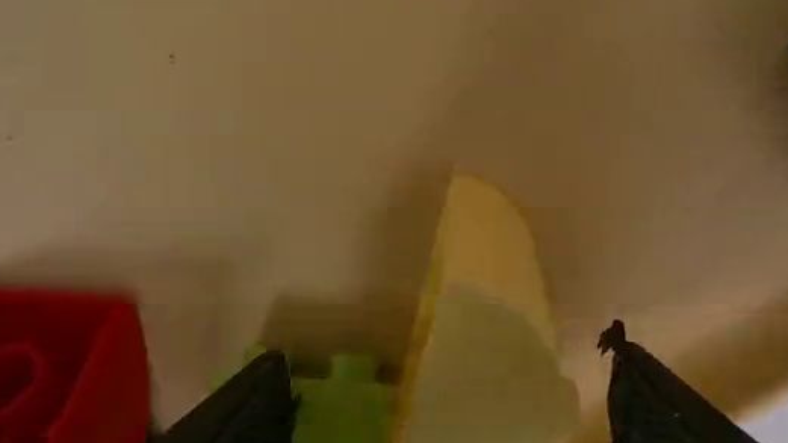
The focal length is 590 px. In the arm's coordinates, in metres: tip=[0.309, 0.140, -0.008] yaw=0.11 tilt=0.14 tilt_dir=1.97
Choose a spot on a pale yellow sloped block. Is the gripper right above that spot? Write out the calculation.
Pale yellow sloped block: at (481, 401)
Going straight down, the gripper lands at: (451, 378)
Error right in the picture ≈ 0.005 m
Error up in the picture ≈ 0.009 m, after correcting for the viewing angle (in raw pixels, the point is below the landing spot)
Picture right, in the arm's axes = (cos(yaw), sin(yaw)) = (cos(0.11), sin(0.11)) = (0.994, 0.110)
Picture up, in the arm's axes = (-sin(yaw), cos(yaw)) = (-0.110, 0.994)
Move = error right × picture right + error up × picture up = 0.005 × (0.994, 0.110) + 0.009 × (-0.110, 0.994) = (0.004, 0.009) m
Goal = tip + move = (0.309, 0.140) + (0.004, 0.009) = (0.313, 0.149) m
Distance to move = √(0.004² + 0.009²) = 0.010 m
Lined up (within 0.02 m)? 0.010 < 0.02, so yes
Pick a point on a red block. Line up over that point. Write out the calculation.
Red block: at (50, 393)
Going straight down, the gripper lands at: (451, 378)
Error right in the picture ≈ -0.068 m
Error up in the picture ≈ -0.005 m
Picture right, in the arm's axes = (cos(yaw), sin(yaw)) = (cos(0.11), sin(0.11)) = (0.994, 0.110)
Picture up, in the arm's axes = (-sin(yaw), cos(yaw)) = (-0.110, 0.994)
Move = error right × picture right + error up × picture up = -0.068 × (0.994, 0.110) + (-0.005) × (-0.110, 0.994) = (-0.067, -0.012) m
Goal = tip + move = (0.309, 0.140) + (-0.067, -0.012) = (0.242, 0.128) m
Distance to move = √((-0.067)² + (-0.012)²) = 0.068 m
Lined up already (within 0.02 m)? 0.068 ≥ 0.02, so no
